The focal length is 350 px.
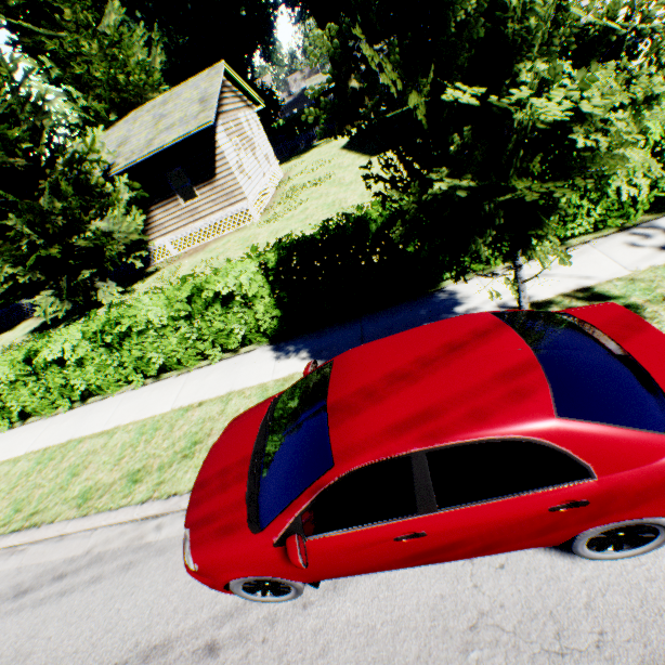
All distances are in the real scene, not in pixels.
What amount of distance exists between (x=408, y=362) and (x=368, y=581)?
7.13 feet

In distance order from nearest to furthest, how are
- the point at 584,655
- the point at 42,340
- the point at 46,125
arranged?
the point at 584,655, the point at 42,340, the point at 46,125

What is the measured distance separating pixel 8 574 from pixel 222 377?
167 inches

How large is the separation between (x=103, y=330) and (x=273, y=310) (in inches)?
146

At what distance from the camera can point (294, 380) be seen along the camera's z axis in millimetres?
5994

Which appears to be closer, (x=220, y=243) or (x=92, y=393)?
(x=92, y=393)

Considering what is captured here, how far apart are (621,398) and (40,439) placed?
1051 centimetres

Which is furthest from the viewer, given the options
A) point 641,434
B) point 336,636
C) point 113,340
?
point 113,340

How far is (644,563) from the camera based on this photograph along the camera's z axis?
2.73 m

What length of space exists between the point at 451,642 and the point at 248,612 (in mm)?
1978

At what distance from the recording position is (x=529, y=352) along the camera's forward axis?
2735mm

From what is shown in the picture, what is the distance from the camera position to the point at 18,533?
5.62 metres

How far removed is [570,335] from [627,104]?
1.91 metres

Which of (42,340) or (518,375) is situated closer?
(518,375)

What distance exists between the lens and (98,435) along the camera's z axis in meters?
7.04

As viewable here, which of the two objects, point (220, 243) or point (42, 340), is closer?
point (42, 340)

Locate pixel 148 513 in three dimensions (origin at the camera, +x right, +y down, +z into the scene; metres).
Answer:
(-2.65, 2.61, 4.95)

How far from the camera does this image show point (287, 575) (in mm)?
3027

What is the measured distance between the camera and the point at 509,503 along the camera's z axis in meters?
2.43

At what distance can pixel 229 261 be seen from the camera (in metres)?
7.21

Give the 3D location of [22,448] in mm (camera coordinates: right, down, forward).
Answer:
(-7160, 2682, 7870)

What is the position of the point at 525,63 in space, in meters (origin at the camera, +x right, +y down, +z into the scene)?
(1.30, -1.82, 2.36)

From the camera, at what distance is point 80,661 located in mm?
3757
